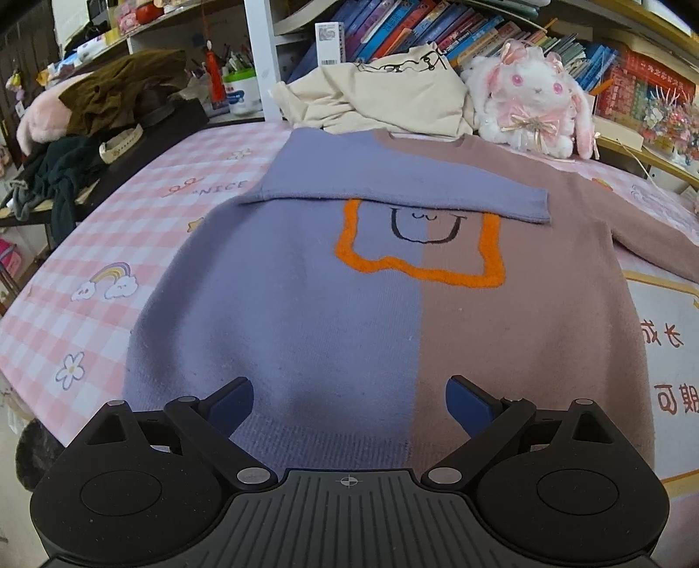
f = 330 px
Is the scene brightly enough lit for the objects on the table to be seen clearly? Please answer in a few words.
Yes, adequately lit.

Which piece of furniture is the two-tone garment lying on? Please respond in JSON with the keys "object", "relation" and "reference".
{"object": "two-tone garment", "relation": "on", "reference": "table"}

Find which of the point at (244, 269) and the point at (593, 377) lies farther from the camera. Reply in plain English.
Between the point at (244, 269) and the point at (593, 377), the one lying at greater depth is the point at (244, 269).

Give me the range from the camera to the point at (272, 350). Answer in centimetres. Reply in plain English.
In camera coordinates, the point at (272, 350) has a depth of 19 centimeters.

What's the camera's distance to the sweater at pixel (371, 306)? Answer in centimetres. Reply in plain English.
The estimated depth of the sweater at pixel (371, 306) from the camera is 21 centimeters.

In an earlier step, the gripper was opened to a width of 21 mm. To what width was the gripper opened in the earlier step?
The gripper was opened to a width of 21 mm.

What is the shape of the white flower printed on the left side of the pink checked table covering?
It is a simple flower with rounded petals around a small round centre.

